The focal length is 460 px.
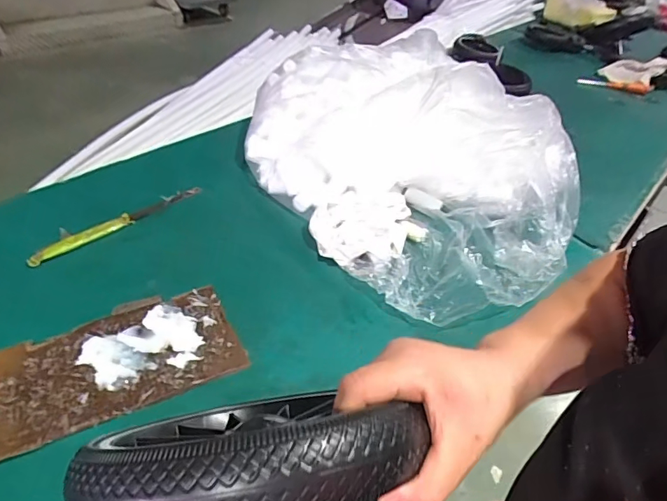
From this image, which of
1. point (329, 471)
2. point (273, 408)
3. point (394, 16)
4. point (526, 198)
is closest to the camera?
point (329, 471)

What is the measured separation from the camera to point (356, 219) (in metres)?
0.74

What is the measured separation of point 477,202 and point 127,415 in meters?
0.63

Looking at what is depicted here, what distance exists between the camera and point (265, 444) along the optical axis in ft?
0.73

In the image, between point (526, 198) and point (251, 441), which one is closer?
point (251, 441)

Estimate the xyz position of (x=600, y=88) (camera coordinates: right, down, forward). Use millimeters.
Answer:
(769, -465, 1336)

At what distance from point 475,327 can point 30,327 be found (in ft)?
2.03

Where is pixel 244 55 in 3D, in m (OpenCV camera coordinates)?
(-0.334, -0.729, 1.733)

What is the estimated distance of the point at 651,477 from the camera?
174mm

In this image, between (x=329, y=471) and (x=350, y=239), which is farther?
(x=350, y=239)

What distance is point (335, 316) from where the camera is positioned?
675 mm

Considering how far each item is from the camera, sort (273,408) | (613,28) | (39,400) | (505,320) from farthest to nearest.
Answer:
1. (613,28)
2. (505,320)
3. (39,400)
4. (273,408)

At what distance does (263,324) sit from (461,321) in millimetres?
283

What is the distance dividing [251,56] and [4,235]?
1.24 m

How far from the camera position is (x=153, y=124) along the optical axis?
5.324 ft

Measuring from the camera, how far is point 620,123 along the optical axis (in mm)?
1251

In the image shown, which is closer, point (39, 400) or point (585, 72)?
point (39, 400)

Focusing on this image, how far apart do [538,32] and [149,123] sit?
1.37m

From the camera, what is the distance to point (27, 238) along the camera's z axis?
0.70m

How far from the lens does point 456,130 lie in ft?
2.76

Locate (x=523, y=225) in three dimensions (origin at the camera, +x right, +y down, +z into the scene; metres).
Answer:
(0.320, -0.043, 0.782)

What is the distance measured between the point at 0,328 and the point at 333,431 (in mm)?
581

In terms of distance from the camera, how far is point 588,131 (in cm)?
121.2
